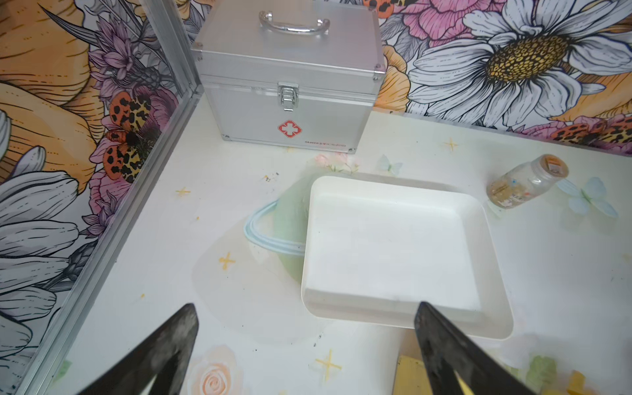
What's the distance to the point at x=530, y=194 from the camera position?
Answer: 34.7 cm
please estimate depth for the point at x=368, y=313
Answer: 30.6 cm
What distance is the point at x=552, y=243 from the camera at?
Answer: 37.0 cm
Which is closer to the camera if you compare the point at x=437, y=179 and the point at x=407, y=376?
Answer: the point at x=407, y=376
